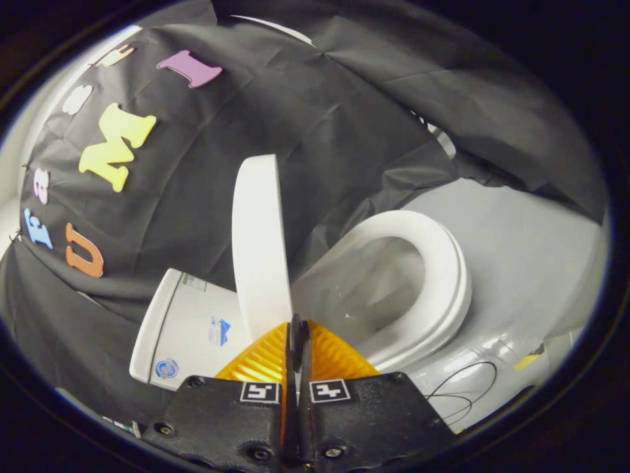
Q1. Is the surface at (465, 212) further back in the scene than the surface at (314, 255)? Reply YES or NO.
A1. NO

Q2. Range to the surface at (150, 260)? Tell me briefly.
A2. About 822 millimetres from the camera.

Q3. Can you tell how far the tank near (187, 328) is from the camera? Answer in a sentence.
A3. It's 337 millimetres away.

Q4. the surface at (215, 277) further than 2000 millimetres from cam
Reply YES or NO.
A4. NO

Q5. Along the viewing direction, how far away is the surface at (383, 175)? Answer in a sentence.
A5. It's 992 millimetres away.

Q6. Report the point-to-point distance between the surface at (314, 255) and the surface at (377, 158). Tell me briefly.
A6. Just about 698 millimetres.

